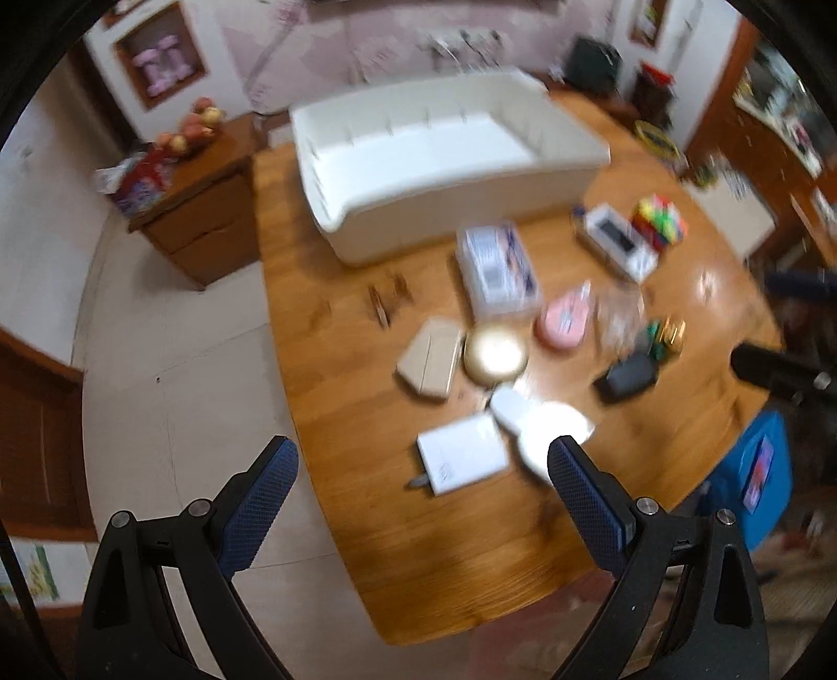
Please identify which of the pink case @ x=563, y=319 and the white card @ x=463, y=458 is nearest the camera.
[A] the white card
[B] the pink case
[A]
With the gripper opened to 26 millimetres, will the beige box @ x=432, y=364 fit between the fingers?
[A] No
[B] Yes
[A]
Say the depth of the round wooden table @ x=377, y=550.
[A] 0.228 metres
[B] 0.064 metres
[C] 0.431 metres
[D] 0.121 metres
[A]
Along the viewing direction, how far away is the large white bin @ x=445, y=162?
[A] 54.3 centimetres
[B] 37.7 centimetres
[B]
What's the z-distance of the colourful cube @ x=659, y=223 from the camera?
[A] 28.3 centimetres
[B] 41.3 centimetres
[A]
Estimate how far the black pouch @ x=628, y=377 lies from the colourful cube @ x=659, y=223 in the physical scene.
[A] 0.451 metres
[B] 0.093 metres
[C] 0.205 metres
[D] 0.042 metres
[C]
